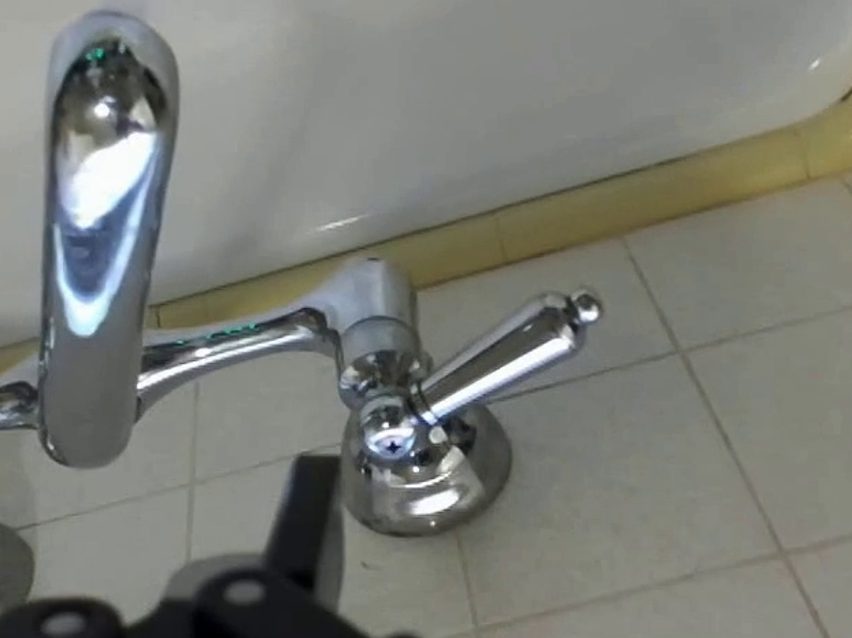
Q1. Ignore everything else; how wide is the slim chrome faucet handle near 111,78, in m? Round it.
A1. about 0.03 m

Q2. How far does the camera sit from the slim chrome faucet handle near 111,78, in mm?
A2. about 219 mm

